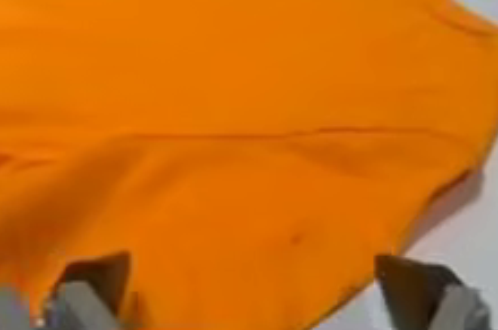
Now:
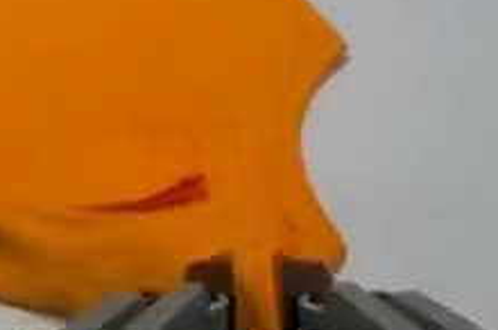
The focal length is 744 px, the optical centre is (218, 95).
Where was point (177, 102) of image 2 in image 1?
[398, 147]
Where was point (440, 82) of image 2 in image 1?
out of view
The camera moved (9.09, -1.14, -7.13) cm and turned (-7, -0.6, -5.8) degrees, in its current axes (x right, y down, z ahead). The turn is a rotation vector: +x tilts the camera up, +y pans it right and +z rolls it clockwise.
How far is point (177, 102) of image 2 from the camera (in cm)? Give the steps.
Match in image 1: (398, 147)
Lens distortion: small
With the camera's turn undone = (398, 147) rotated by (7, 0.6, 5.8) degrees = (404, 74)
Shift in x = 404 − 177 = 227 px
Pixels from centre = 404 − 218 = 186 px
Depth = (focal length × move right − pixels from centre × move ahead) ÷ shift = (744 × 9.09 − 186 × (-7.13)) ÷ 227 = (6762.96 − (-1326.18)) ÷ 227 = 8089.14 ÷ 227 = 35.6 cm
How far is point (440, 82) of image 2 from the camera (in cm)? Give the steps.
Match in image 1: out of view, so can't triangulate
Depth ≈ 38.7 cm
